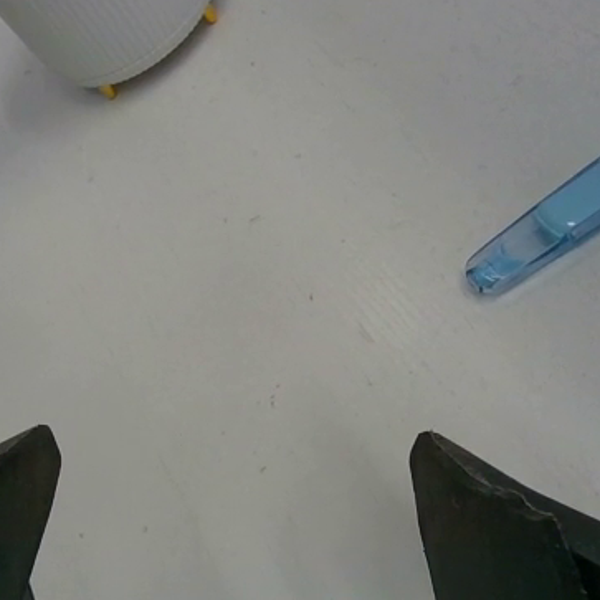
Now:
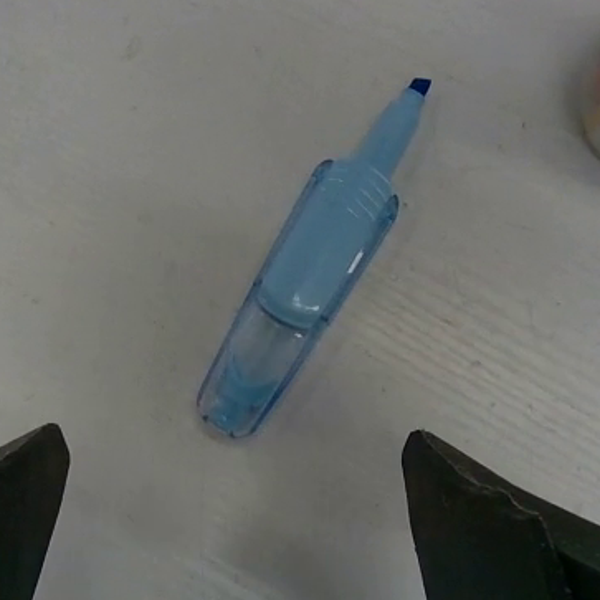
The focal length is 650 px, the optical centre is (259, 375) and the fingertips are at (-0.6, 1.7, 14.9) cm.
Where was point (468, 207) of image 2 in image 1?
out of view
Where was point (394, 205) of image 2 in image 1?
out of view
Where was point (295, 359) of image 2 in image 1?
[544, 252]
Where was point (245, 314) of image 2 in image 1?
[521, 222]
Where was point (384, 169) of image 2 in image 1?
out of view
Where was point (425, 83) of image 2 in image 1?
out of view
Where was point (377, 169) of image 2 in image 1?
out of view
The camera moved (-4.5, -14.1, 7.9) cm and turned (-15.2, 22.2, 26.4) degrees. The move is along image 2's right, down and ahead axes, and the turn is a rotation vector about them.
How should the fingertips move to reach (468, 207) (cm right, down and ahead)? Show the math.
Same point in image 1: out of view, so can't triangulate
Depth by eye ≈ 18.7 cm
Right of the camera = (x − centre x) × depth ÷ focal length = (468 − 259) × 18.7 ÷ 650 = 6.0 cm
Down from the camera = (y − centre y) × depth ÷ focal length = (207 − 375) × 18.7 ÷ 650 = -4.8 cm
From the fingertips = (right, down, depth) − fingertips = (6.0, -4.8, 18.7) − (-0.6, 1.7, 14.9) = (6.6, -6.5, 3.8) cm
Would the fingertips close on that exact spot? no
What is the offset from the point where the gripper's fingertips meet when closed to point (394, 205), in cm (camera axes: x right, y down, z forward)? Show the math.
Same point in image 1: out of view, so can't triangulate
Depth by eye ≈ 18.1 cm
Right of the camera = (x − centre x) × depth ÷ focal length = (394 − 259) × 18.1 ÷ 650 = 3.8 cm
Down from the camera = (y − centre y) × depth ÷ focal length = (205 − 375) × 18.1 ÷ 650 = -4.7 cm
From the fingertips = (right, down, depth) − fingertips = (3.8, -4.7, 18.1) − (-0.6, 1.7, 14.9) = (4.4, -6.4, 3.2) cm
Would the fingertips close on that exact spot? no
